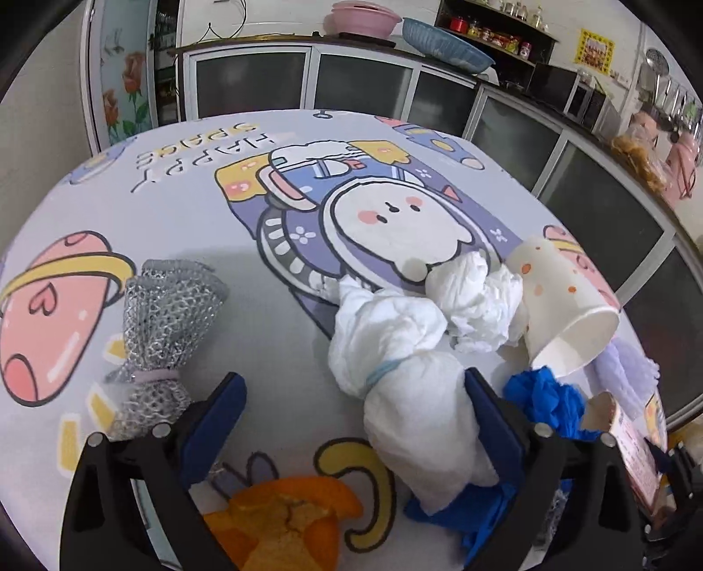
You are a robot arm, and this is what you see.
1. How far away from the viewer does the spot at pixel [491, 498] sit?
Approx. 75 mm
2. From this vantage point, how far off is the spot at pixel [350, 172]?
Approx. 255 mm
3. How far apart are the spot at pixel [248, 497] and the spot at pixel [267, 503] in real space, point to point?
Approx. 8 mm
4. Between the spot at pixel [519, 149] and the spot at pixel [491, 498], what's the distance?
Approx. 1368 mm
